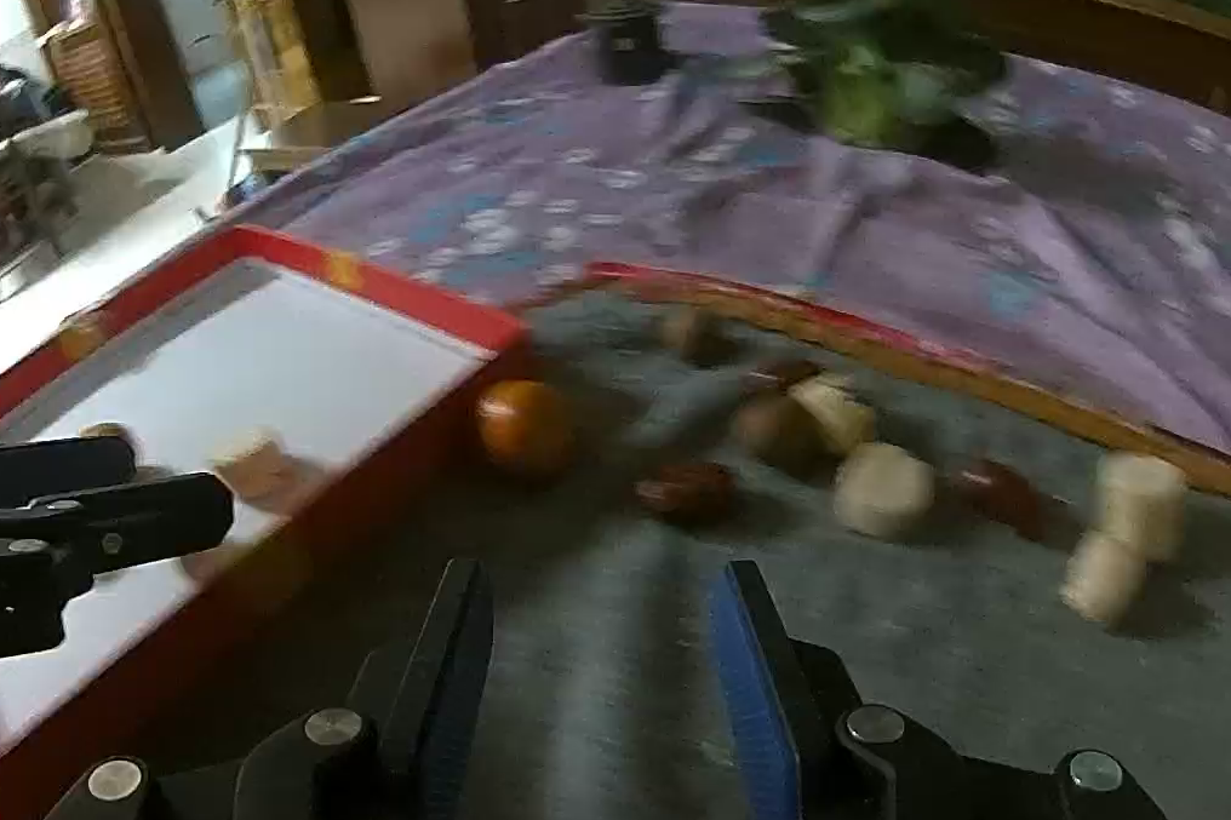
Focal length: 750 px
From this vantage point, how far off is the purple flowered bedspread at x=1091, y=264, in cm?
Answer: 30.5 cm
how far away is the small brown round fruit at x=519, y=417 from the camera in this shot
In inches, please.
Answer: 9.7 in
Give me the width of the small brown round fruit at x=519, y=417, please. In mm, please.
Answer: 31 mm
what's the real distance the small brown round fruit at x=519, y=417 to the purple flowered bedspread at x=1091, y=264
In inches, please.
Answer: 11.3 in
